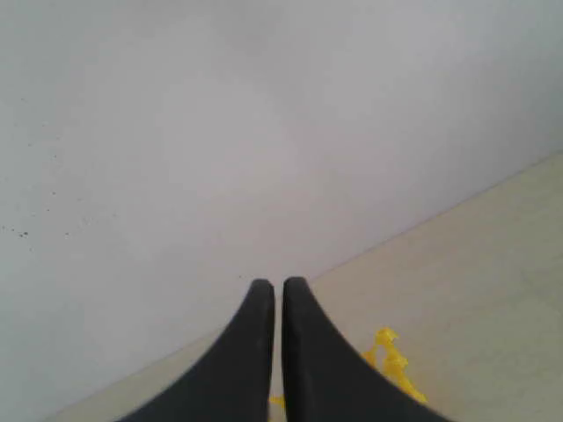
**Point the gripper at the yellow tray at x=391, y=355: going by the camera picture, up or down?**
Down.

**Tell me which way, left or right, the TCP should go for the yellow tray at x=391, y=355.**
Right.

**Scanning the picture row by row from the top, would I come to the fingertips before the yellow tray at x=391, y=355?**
Yes.

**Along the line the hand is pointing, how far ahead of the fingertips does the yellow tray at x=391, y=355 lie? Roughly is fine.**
21 cm.

